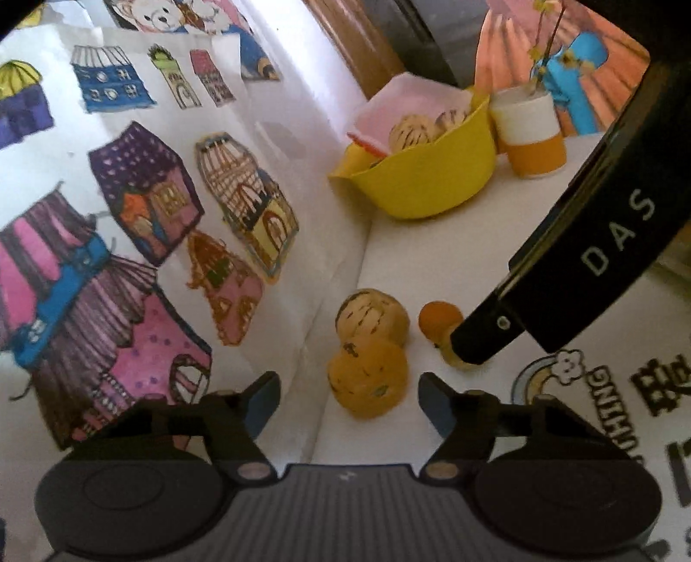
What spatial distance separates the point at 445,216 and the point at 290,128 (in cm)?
19.9

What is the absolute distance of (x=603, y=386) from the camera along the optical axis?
11.7 cm

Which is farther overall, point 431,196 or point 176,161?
point 431,196

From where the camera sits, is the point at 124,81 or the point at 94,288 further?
the point at 124,81

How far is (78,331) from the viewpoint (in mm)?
82

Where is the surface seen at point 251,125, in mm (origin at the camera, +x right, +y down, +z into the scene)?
(-83, -148, 236)

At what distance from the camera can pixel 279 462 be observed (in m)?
0.15

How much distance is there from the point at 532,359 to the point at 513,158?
0.27 metres

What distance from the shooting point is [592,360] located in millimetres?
131

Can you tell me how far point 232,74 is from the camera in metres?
0.23

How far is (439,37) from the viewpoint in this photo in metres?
0.48

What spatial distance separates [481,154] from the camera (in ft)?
0.97

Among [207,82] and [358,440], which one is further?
[207,82]

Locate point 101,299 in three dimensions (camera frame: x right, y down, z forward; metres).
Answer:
(-0.090, 0.000, 0.092)

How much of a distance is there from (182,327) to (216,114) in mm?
168

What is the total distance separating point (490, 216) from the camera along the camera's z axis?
0.969ft

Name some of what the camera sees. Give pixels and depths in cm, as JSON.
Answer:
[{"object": "blemished fruit", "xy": [367, 378], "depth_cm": 16.1}, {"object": "rainbow sticker", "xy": [549, 368], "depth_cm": 14.5}]

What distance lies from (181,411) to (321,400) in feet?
0.42
